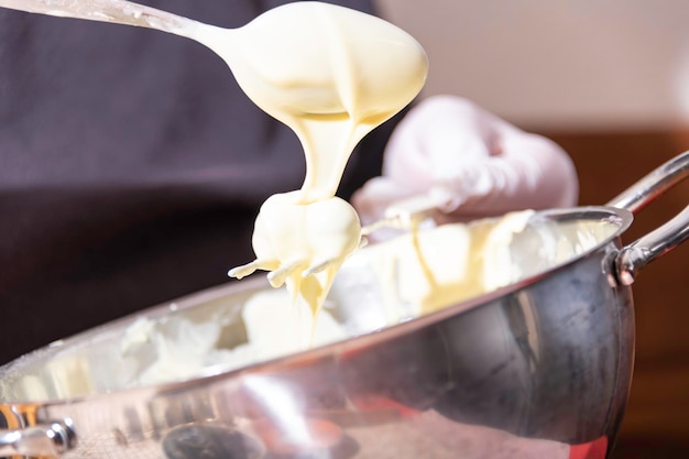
the white glove seen at [467, 166] depth value: 66.2 cm
range offset the point at [207, 227] behind the point at [386, 264]: 11.4 cm
depth of the point at [346, 216]: 53.8 cm
the point at [93, 137] depth (from camera): 71.8 cm
3D distance between the white glove seen at [467, 166] and the point at [93, 137]: 21.5 cm
range the point at [346, 216] to the point at [386, 264]: 9.5 cm
